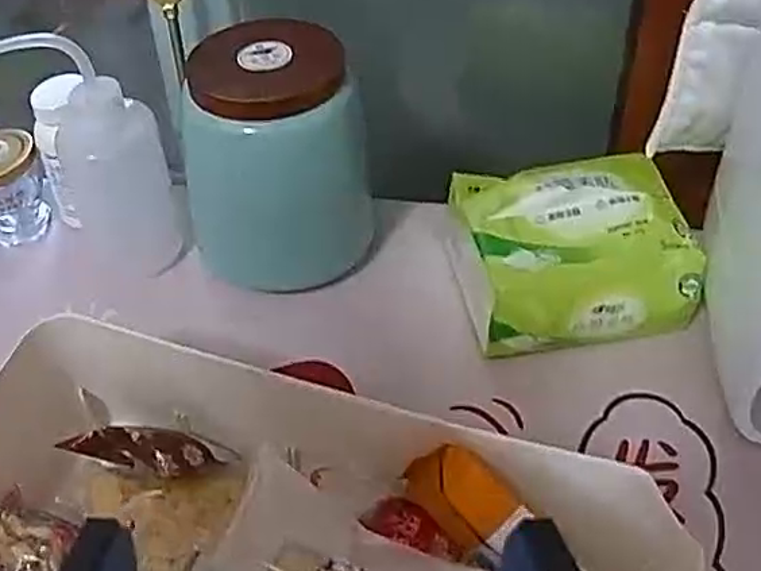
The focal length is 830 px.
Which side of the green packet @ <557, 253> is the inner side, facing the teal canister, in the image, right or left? left
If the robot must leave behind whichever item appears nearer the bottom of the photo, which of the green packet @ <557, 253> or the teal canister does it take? the teal canister
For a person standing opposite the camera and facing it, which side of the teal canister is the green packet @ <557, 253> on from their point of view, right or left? left
